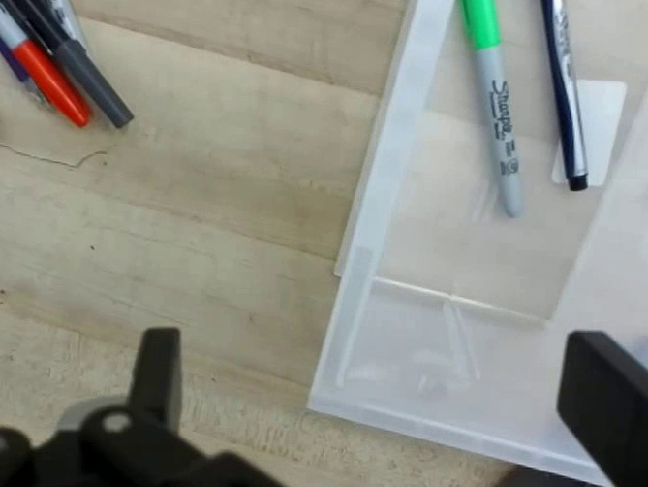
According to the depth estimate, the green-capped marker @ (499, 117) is 35.8 centimeters from the camera.
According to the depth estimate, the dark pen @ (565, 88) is 35.5 centimeters from the camera.
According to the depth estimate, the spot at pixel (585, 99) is 36.7 centimeters from the camera.
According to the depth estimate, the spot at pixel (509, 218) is 38.6 centimeters from the camera.
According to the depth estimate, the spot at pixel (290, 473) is 45.2 centimeters from the camera.
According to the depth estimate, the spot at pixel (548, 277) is 39.6 centimeters from the camera.
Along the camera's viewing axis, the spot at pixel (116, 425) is 10.8 centimeters out.
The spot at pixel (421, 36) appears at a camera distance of 24.5 centimeters.
